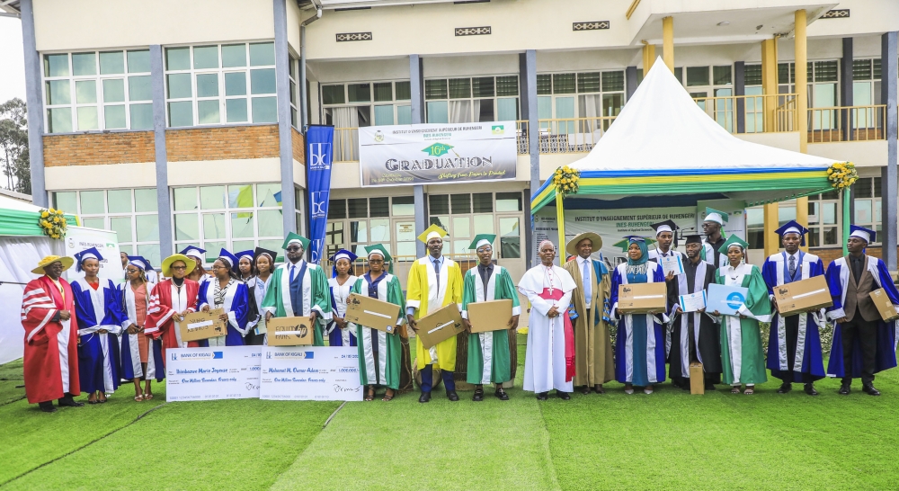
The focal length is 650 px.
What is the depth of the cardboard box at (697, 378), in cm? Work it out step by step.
Edge pixels: (696, 362), (697, 394)
Actual span ≈ 36.6 cm
Span in the image = √((697 − 696)² + (394 − 362)²) = 32 px
Distance = focal length × actual span / span in the image = 650 × 36.6 / 32 = 743.4 cm
